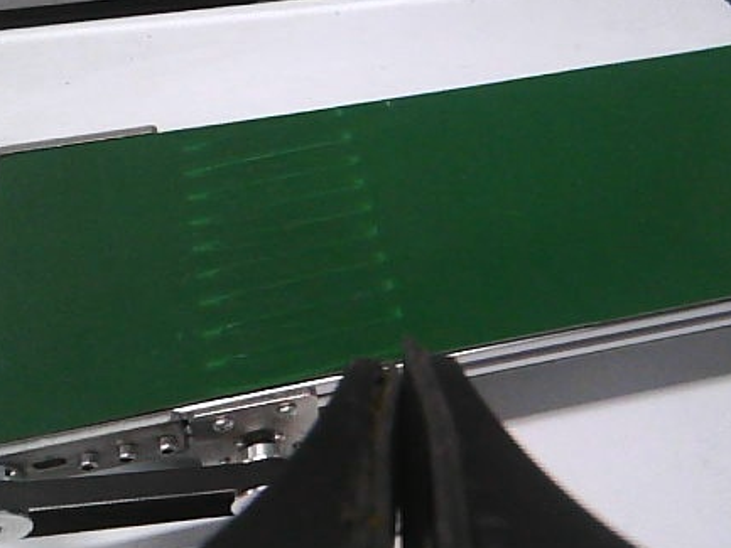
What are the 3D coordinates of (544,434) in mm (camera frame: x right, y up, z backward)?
(82, -73, -382)

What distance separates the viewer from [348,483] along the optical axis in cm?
8.4

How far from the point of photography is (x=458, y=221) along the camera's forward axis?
0.366 metres

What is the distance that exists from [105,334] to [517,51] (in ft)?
1.082

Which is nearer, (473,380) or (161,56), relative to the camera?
(473,380)

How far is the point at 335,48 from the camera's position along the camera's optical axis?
1.770 ft

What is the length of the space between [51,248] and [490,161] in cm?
20.0

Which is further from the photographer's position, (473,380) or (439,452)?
(473,380)

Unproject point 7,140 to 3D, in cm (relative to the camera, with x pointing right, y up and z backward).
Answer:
(-21.0, 7.9, -49.5)

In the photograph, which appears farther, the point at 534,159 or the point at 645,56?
the point at 645,56

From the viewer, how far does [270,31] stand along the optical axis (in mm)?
550

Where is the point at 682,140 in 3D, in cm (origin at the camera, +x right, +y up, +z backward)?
(15.3, 6.4, -39.1)

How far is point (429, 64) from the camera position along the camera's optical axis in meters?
0.528

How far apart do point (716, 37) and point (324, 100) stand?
0.868 feet

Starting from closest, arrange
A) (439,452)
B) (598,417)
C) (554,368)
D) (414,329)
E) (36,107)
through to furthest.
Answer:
1. (439,452)
2. (414,329)
3. (554,368)
4. (598,417)
5. (36,107)

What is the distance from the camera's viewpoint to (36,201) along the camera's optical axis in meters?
0.379

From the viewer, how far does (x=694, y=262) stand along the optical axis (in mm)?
351

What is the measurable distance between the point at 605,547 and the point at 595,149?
0.340 metres

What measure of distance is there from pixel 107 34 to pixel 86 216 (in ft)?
0.742

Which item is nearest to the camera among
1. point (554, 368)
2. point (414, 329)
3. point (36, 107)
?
point (414, 329)

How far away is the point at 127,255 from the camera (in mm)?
361

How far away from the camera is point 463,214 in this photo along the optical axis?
0.368 metres

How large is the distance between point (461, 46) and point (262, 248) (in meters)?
0.249
